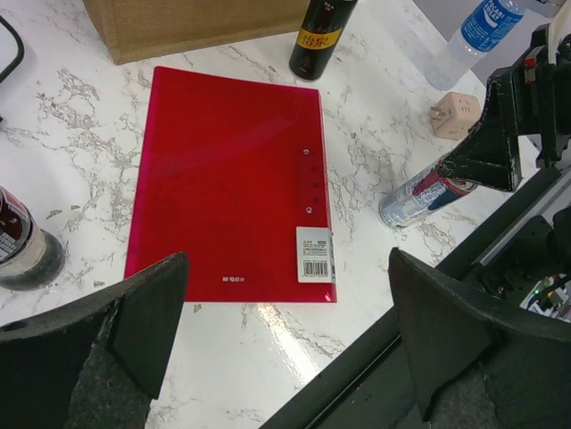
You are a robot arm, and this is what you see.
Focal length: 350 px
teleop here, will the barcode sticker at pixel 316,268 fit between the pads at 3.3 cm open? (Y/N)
N

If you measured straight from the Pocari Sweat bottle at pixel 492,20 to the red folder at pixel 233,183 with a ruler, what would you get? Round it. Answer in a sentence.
In the real scene, the Pocari Sweat bottle at pixel 492,20 and the red folder at pixel 233,183 are separated by 46 cm, point to point.

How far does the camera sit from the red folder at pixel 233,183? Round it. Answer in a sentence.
The estimated depth of the red folder at pixel 233,183 from the camera is 44 cm.

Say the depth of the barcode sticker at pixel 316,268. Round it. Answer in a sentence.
The camera is separated from the barcode sticker at pixel 316,268 by 43 cm.

